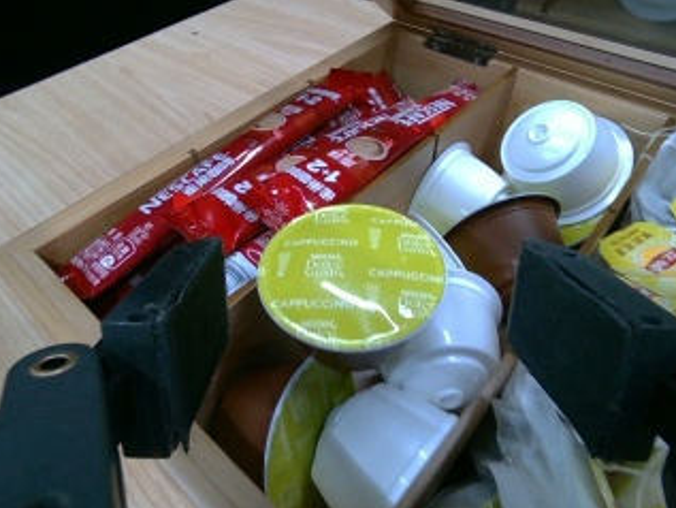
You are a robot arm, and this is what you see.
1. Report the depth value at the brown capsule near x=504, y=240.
16.8 centimetres.
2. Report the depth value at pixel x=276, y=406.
13.3 centimetres.
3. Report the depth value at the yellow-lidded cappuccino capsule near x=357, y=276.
12.7 centimetres.
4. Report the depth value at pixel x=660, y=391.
6.6 centimetres.
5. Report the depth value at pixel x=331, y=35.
40.8 centimetres.
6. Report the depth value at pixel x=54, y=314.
13.6 centimetres.
